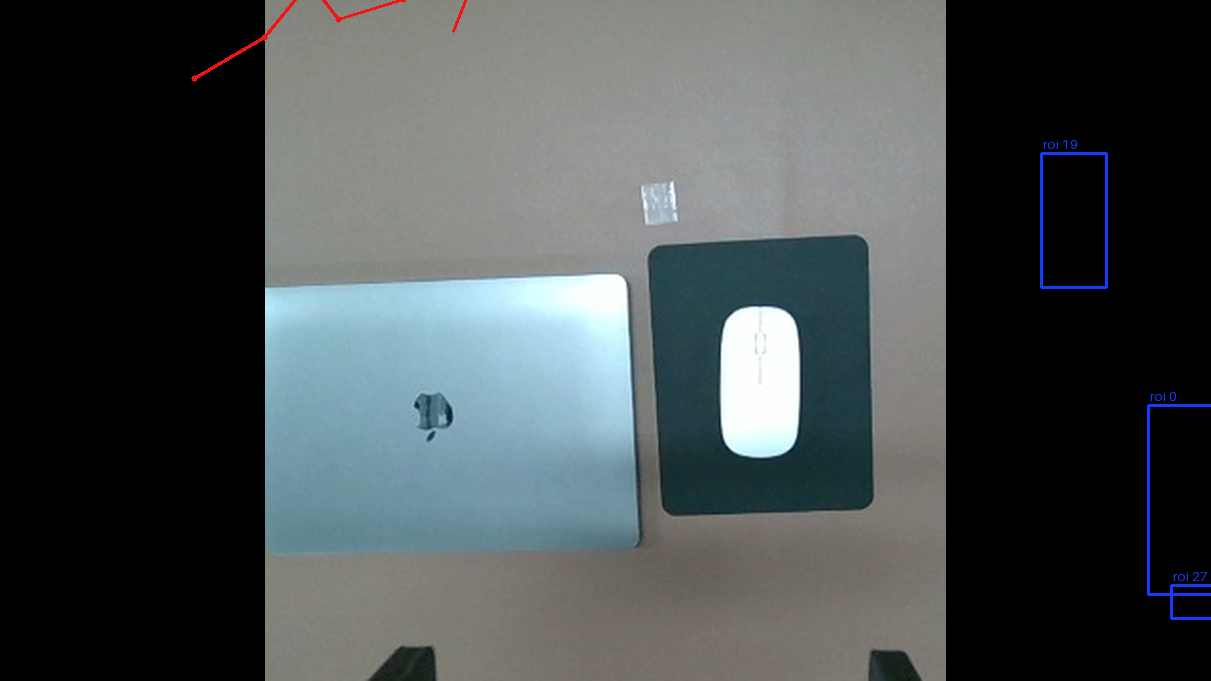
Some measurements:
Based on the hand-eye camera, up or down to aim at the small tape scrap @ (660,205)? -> up
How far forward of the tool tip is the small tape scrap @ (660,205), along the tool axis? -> ~39.5 cm
